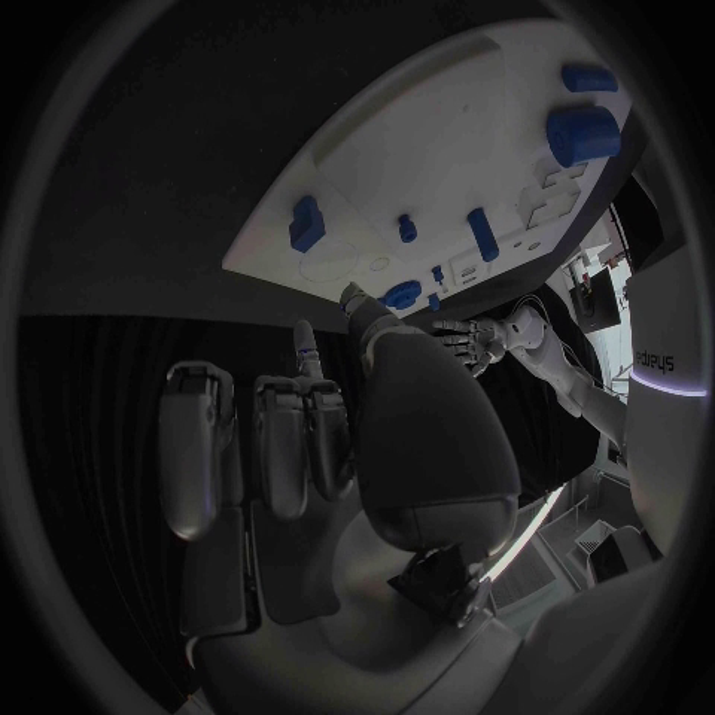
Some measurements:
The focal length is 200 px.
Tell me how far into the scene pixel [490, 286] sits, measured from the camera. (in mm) The camera is 410 mm from pixel [490, 286].
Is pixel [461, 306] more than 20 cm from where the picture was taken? yes
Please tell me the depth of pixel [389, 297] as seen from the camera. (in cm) 29.8 cm from the camera.
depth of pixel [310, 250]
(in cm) 16.8 cm from the camera.
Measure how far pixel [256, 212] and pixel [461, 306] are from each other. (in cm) Somewhere around 55.9 cm.
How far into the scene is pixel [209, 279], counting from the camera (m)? About 0.161 m.
